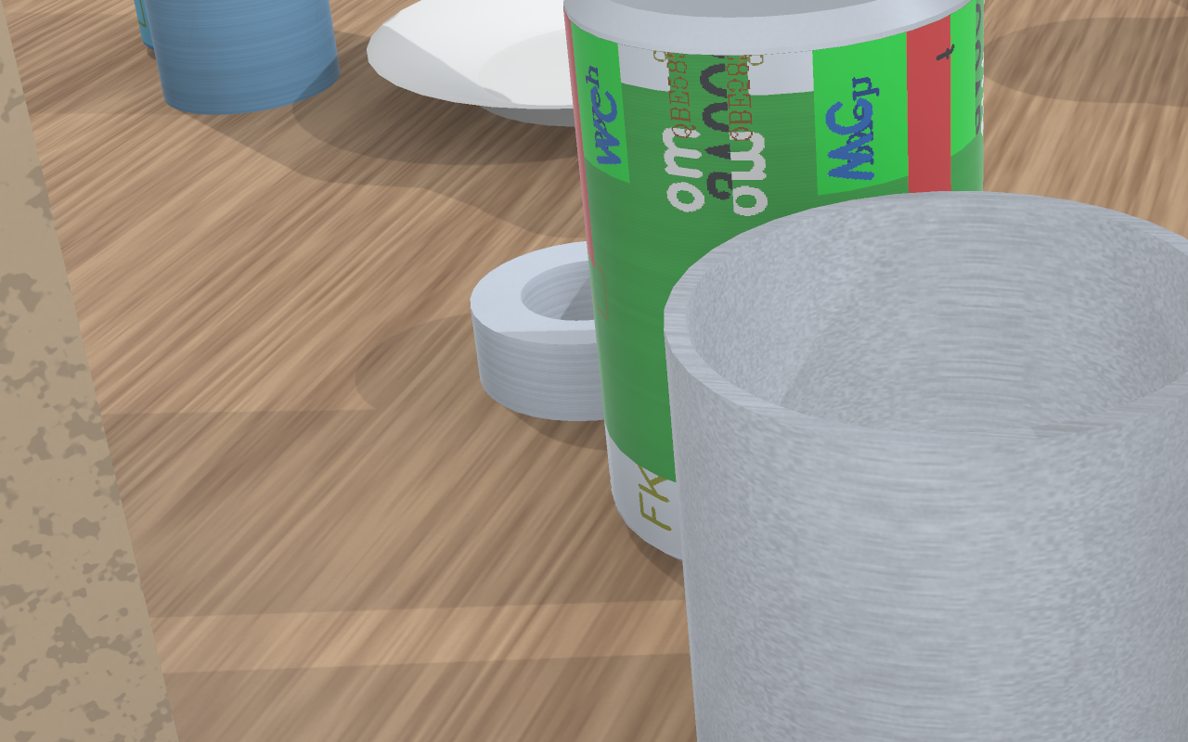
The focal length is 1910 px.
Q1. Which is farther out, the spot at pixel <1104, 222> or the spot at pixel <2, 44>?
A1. The spot at pixel <1104, 222>.

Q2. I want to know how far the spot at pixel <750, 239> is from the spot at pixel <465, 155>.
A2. Approximately 0.29 m.

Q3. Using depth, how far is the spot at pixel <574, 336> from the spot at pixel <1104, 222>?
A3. Approximately 0.16 m.

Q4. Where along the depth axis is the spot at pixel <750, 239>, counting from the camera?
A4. Approximately 0.29 m.

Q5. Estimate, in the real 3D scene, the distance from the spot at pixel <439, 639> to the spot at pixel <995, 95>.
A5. Approximately 0.30 m.

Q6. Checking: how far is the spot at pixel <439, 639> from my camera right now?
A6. Approximately 0.35 m.

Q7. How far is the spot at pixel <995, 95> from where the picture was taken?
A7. Approximately 0.58 m.

